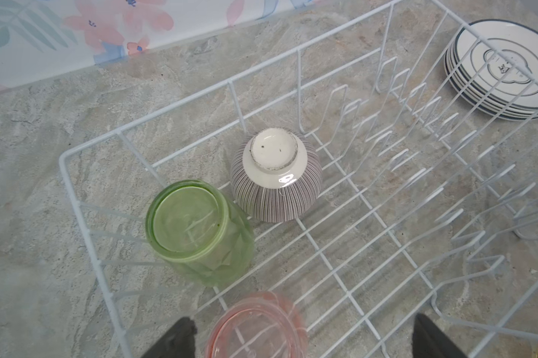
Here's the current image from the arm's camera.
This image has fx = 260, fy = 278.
- wondering how long the green tumbler is
Measure in metres. Roughly is fine.
- Somewhere around 0.11 m.
- What distance is the dish rack from the camera at in metres? Roughly is fine.
- I'd say 0.33 m.
